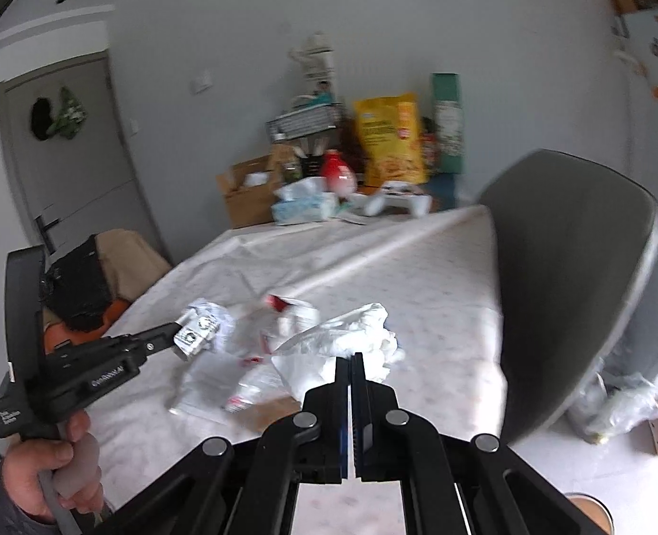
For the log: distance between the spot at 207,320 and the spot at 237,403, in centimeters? 14.4 cm.
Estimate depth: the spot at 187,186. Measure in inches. 58.4 in.
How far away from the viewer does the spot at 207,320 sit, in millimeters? 352 mm.
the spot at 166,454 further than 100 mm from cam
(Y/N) Y.
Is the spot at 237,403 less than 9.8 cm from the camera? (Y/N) N.
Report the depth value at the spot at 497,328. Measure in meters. 0.317 m.
